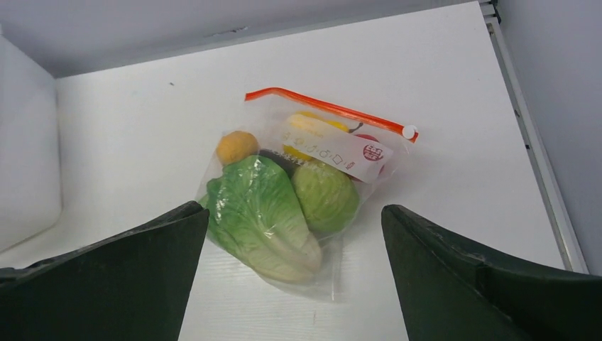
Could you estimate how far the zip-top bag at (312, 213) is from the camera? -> approx. 35.2 cm
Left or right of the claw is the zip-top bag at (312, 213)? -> right
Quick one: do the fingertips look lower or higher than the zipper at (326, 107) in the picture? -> lower
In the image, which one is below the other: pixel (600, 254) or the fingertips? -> pixel (600, 254)
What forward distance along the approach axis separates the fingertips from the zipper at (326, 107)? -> approx. 24.4 cm
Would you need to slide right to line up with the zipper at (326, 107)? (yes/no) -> yes
